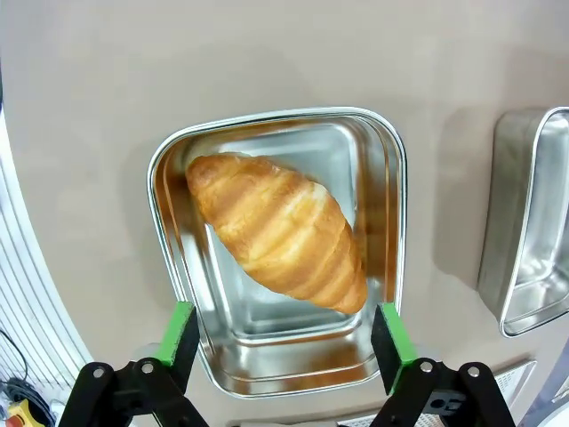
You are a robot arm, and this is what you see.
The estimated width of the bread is 65 millimeters.
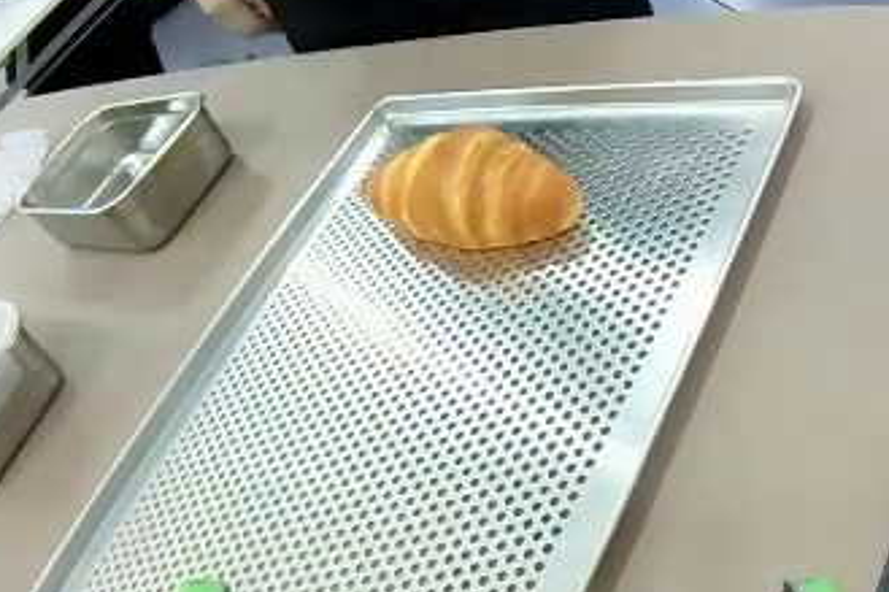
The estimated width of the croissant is 66 millimeters.
